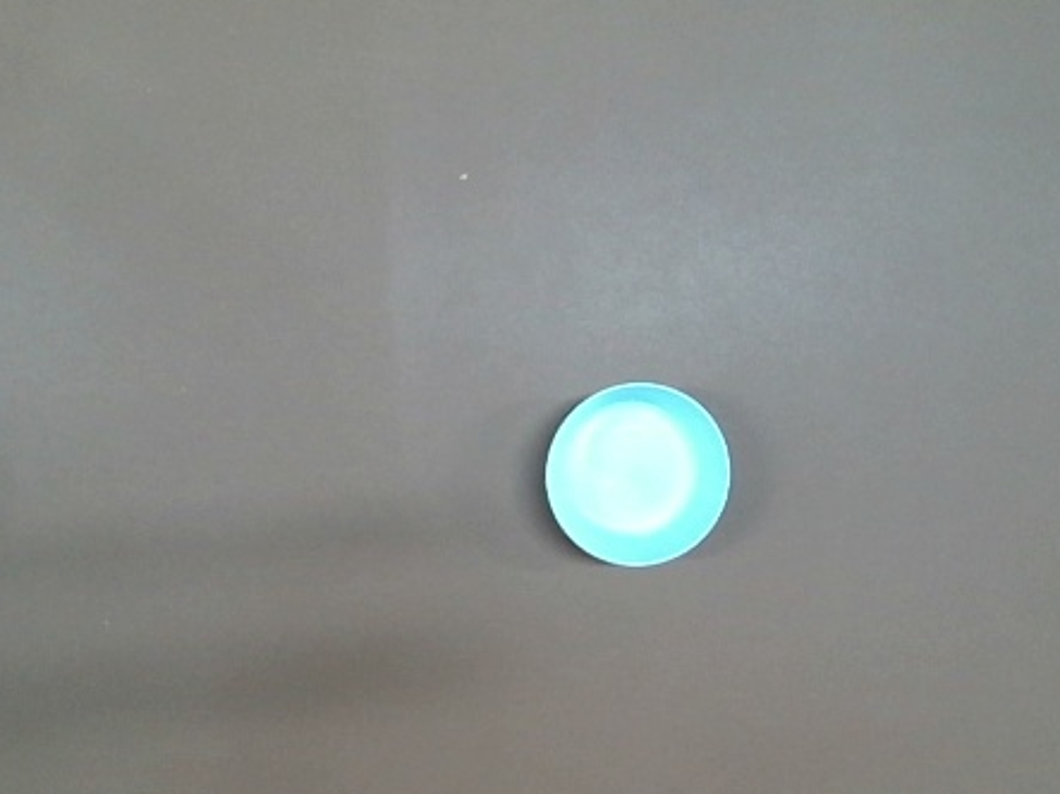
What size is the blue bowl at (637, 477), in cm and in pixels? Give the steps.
Actual size ≈ 12.1 cm
Edge pixels: (637, 383), (637, 565)
Apparent size = 565 − 383 = 182 px
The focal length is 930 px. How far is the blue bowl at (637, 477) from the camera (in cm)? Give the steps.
Depth = focal length × actual size / apparent size = 930 × 12.1 / 182 = 61.8 cm
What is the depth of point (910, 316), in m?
0.628
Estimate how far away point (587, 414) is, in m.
0.613
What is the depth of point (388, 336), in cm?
62.9
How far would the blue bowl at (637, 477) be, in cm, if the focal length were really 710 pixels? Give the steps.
Depth = focal length × actual size / apparent size = 710 × 12.1 / 182 = 47.2 cm
